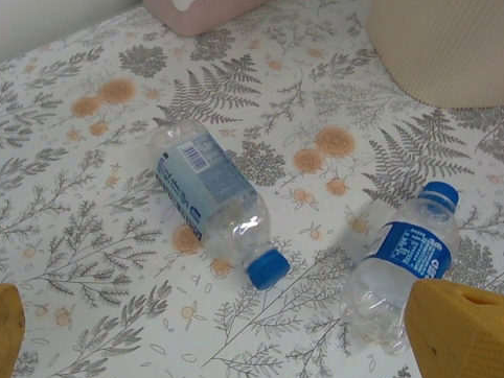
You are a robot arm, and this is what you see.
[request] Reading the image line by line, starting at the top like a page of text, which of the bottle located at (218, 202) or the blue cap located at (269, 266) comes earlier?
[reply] the bottle
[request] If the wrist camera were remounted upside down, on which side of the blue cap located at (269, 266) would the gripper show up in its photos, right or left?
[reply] right
